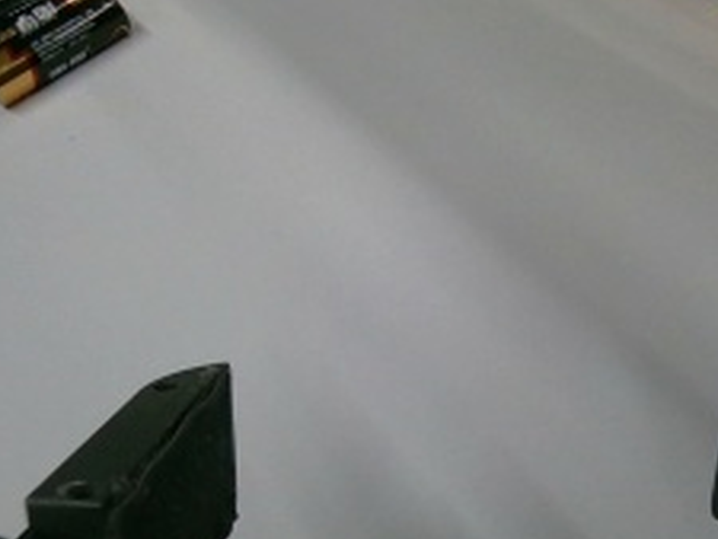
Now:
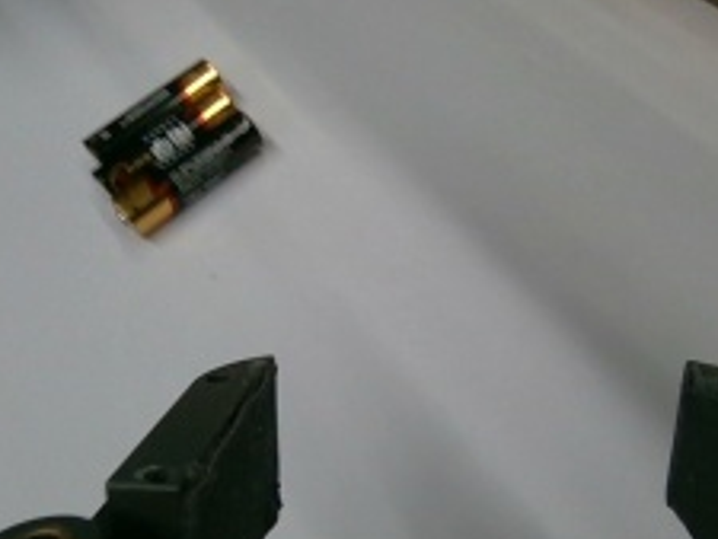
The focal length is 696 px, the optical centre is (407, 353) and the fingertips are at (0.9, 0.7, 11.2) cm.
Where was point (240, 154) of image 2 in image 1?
[106, 32]
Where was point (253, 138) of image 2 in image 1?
[120, 18]
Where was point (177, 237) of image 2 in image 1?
[40, 108]
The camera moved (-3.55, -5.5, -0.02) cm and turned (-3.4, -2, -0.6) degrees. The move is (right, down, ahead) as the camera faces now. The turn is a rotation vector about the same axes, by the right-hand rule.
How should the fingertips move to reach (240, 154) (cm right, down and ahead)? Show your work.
Match in image 1: (106, 32)
Lens distortion: small
Corrected for the turn = (106, 32) rotated by (3.4, 2, 0.6) degrees = (130, -18)
Disparity in y = -18 − 154 = -172 px
Pixels from centre = -18 − 353 = -371 px
Depth = (focal length × move down − pixels from centre × move ahead) / disparity = (696 × (-5.5) − (-371) × (-0.02)) / (-172) = (-3828 − 7.42) / (-172) = -3835.42 / (-172) = 22.3 cm
Right of the camera = (x − centre x) × depth / focal length = (240 − 407) × 22.3 / 696 = -5.4 cm
Down from the camera = (y − centre y) × depth / focal length = (154 − 353) × 22.3 / 696 = -6.4 cm
From the fingertips = (right, down, depth) − fingertips = (-5.4, -6.4, 22.3) − (0.9, 0.7, 11.2) = (-6.3, -7.1, 11.1) cm
Between the fingers? no
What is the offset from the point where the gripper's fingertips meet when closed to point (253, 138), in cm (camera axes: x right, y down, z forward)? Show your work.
Match in image 1: (120, 18)
Lens distortion: small
Corrected for the turn = (120, 18) rotated by (3.4, 2, 0.6) degrees = (143, -32)
Disparity in y = -32 − 138 = -170 px
Pixels from centre = -32 − 353 = -385 px
Depth = (focal length × move down − pixels from centre × move ahead) / disparity = (696 × (-5.5) − (-385) × (-0.02)) / (-170) = (-3828 − 7.7) / (-170) = -3835.7 / (-170) = 22.6 cm
Right of the camera = (x − centre x) × depth / focal length = (253 − 407) × 22.6 / 696 = -5.0 cm
Down from the camera = (y − centre y) × depth / focal length = (138 − 353) × 22.6 / 696 = -7.0 cm
From the fingertips = (right, down, depth) − fingertips = (-5.0, -7.0, 22.6) − (0.9, 0.7, 11.2) = (-5.9, -7.7, 11.4) cm
Between the fingers? no
